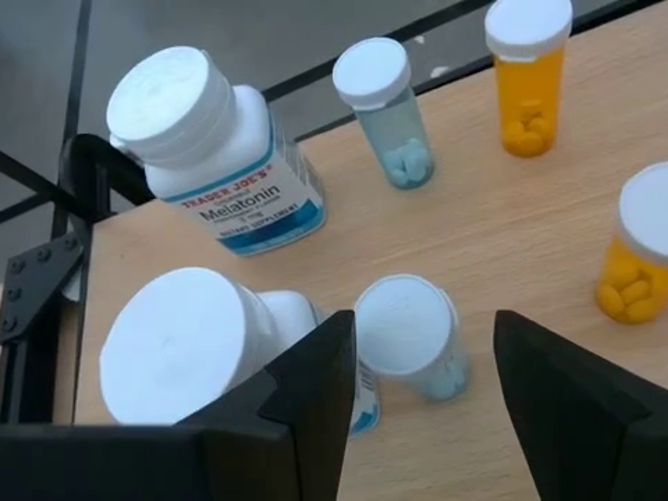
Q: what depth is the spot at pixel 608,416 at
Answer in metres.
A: 0.057
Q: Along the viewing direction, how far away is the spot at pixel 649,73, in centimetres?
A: 17.8
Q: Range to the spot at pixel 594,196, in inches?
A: 6.5
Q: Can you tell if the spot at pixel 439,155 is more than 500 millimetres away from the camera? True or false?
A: false
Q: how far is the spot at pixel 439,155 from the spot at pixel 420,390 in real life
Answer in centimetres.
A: 10.3
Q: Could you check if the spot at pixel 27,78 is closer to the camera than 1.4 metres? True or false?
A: false
